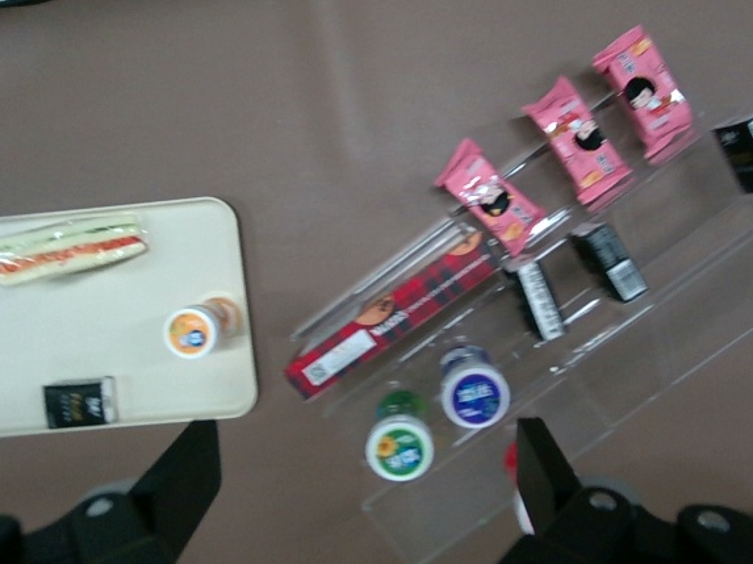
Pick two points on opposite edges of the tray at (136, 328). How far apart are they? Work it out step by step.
True span ≈ 26.8 cm
Opposite edges: (101, 208), (119, 427)
Span in the image = √((119 − 101)² + (427 − 208)²) = 220 px
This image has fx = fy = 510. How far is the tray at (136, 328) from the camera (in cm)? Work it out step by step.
Distance from the camera = focal length × true span ÷ span in the image = 510 × 26.8 ÷ 220 = 62.1 cm
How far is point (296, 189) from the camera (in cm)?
59.6
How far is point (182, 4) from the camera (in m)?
0.582
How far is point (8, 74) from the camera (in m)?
0.591
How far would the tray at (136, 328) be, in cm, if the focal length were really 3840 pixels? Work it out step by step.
Distance from the camera = focal length × true span ÷ span in the image = 3840 × 26.8 ÷ 220 = 467.8 cm
